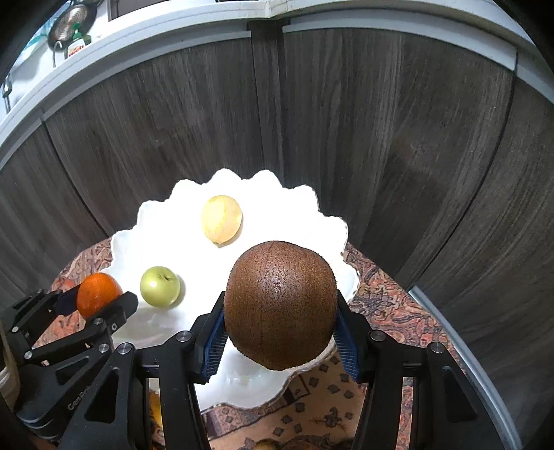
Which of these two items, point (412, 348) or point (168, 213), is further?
point (168, 213)

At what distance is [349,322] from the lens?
0.084 metres

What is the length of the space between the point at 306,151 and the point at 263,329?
1.174 ft

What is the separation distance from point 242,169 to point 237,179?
7.36 inches

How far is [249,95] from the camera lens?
1.118 feet

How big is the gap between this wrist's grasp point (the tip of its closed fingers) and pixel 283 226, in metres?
0.143

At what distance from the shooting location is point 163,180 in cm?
36.5

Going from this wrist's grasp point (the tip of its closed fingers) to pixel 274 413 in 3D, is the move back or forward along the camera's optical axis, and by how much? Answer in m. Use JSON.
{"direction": "forward", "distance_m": 0.023}

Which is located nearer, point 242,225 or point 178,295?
point 178,295

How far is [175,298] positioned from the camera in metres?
0.214

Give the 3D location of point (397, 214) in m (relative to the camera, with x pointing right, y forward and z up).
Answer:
(0.155, 0.250, 0.032)

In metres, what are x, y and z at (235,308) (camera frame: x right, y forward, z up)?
(-0.019, 0.087, -0.030)

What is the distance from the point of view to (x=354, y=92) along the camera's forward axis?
21.2 cm

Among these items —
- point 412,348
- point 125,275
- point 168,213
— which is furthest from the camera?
point 168,213

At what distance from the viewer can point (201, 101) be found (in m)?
0.303

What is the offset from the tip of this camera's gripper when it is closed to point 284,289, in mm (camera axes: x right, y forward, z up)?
(1, -47, 17)

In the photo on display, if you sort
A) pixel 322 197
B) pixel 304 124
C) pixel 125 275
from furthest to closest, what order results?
pixel 322 197
pixel 304 124
pixel 125 275

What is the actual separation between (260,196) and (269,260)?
197 millimetres

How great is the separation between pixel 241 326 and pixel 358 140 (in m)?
0.267

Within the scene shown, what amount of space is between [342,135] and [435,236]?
18.7cm

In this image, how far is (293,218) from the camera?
0.255 metres

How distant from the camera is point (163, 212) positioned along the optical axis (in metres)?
0.265

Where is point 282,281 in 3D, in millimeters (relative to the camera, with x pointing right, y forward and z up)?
(1, 84, -17)

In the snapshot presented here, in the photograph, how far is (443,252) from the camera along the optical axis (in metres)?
0.206

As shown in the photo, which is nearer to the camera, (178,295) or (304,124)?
(178,295)

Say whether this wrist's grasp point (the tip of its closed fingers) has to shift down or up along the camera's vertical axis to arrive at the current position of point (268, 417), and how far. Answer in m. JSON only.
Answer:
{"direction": "down", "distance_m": 0.133}

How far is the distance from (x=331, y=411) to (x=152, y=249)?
0.285 meters
